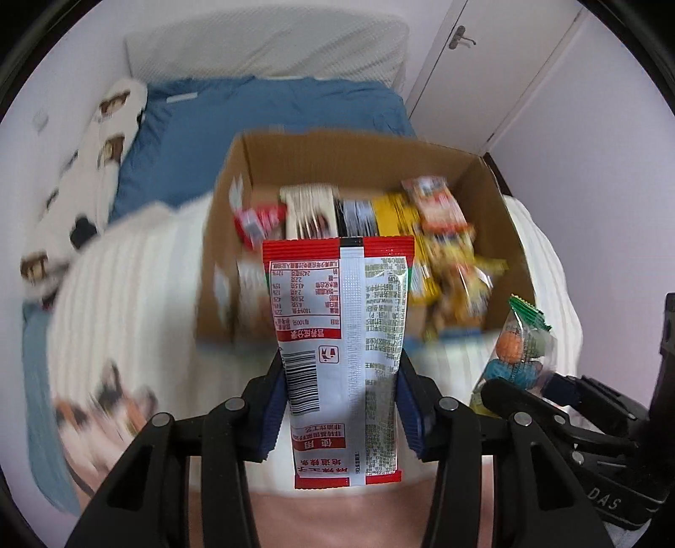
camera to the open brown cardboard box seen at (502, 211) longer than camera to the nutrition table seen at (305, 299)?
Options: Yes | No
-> Yes
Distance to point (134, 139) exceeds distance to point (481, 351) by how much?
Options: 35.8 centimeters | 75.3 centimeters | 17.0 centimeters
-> 35.8 centimeters
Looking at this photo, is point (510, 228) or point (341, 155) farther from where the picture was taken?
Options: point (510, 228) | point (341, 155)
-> point (341, 155)
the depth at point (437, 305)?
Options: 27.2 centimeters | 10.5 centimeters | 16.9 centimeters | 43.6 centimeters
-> 27.2 centimeters
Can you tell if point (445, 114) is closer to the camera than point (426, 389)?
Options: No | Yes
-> No
